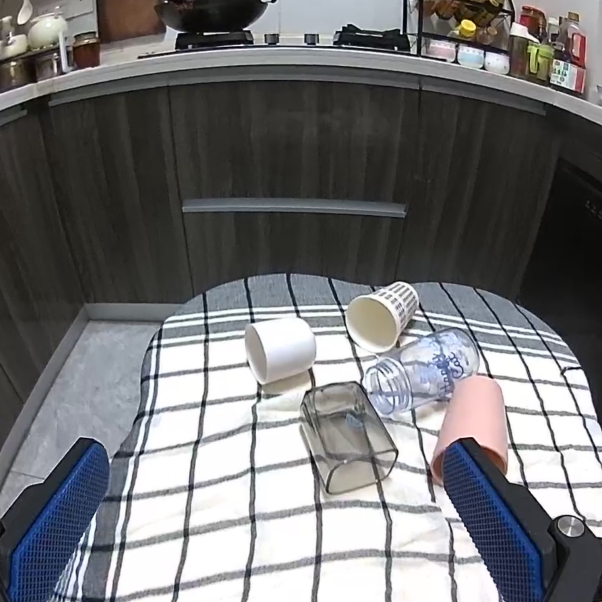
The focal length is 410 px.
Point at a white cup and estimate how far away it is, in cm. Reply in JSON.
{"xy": [280, 347], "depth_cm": 42.9}
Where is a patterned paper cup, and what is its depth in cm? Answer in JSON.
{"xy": [378, 317], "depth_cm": 48.2}
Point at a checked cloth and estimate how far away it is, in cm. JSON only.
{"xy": [252, 571], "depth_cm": 29.4}
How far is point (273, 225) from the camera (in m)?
1.063
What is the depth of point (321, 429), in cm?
38.9
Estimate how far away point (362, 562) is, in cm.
29.7
